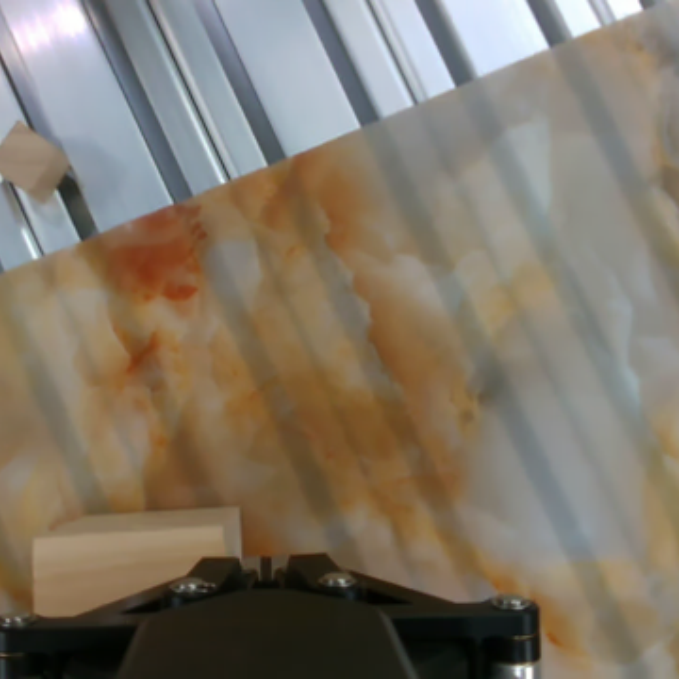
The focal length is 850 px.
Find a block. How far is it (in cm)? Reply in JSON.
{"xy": [29, 161], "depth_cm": 31.9}
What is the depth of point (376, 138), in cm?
33.5
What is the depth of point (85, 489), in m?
0.328
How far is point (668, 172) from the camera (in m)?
0.331
